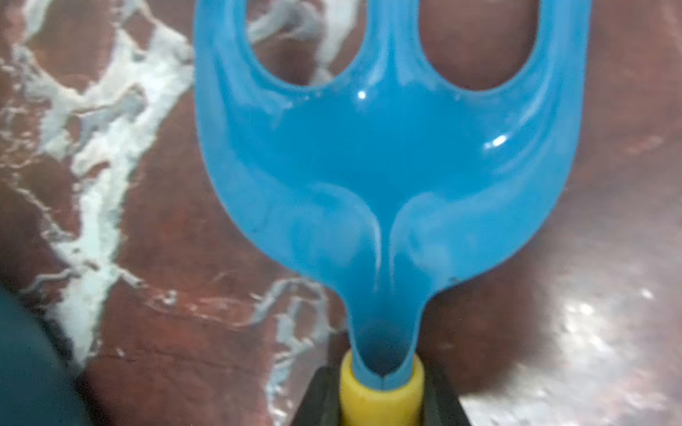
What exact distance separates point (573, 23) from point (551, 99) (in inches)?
0.56

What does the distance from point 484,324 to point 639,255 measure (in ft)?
0.116

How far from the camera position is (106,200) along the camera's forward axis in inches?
4.37

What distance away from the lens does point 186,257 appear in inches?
4.32

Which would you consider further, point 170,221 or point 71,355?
point 71,355

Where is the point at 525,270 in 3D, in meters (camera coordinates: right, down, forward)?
(0.041, 0.011, 0.086)

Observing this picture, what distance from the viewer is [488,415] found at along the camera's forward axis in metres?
0.100

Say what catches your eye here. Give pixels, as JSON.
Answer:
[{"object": "rake", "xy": [384, 156]}]

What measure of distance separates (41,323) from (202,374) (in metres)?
0.053

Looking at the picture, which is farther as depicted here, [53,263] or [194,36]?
[53,263]

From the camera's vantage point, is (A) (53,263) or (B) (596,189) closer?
(B) (596,189)

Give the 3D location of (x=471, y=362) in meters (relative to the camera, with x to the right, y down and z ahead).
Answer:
(0.032, 0.033, 0.096)

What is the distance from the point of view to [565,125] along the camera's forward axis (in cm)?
7.1

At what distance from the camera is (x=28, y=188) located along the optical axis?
0.383 feet

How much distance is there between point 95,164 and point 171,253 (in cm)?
2.9

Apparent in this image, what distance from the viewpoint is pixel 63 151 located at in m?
0.110

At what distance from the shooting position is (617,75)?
6.9cm

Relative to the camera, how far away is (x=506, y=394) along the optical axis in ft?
0.317
